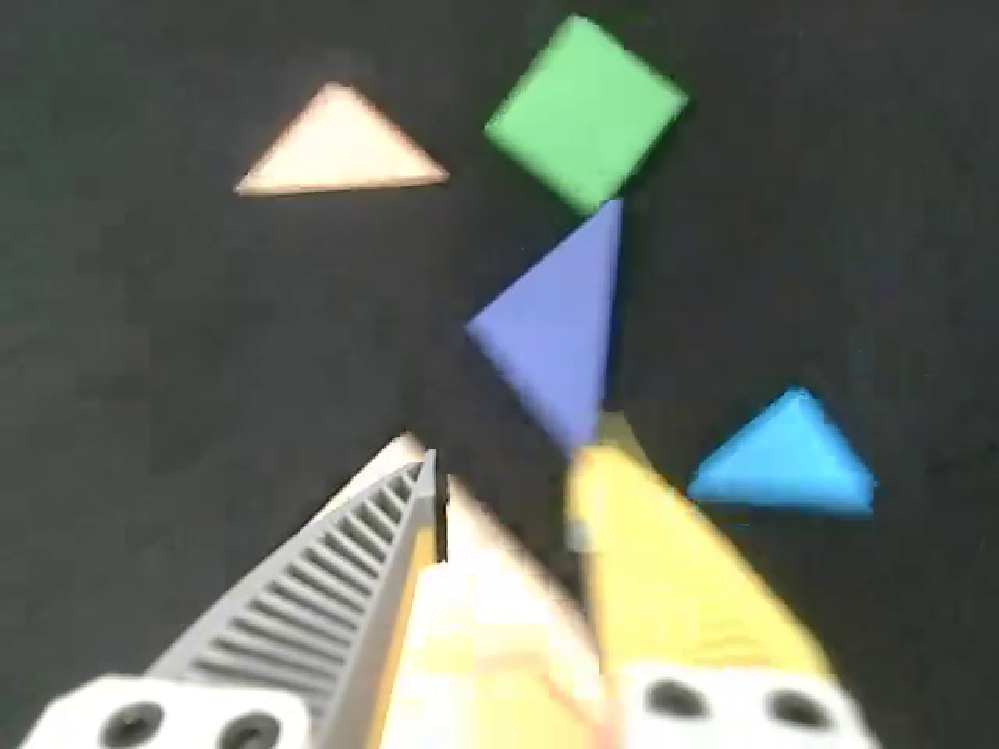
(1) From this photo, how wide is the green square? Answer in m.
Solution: 0.036
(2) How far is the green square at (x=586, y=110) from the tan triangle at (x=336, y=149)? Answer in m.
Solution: 0.063
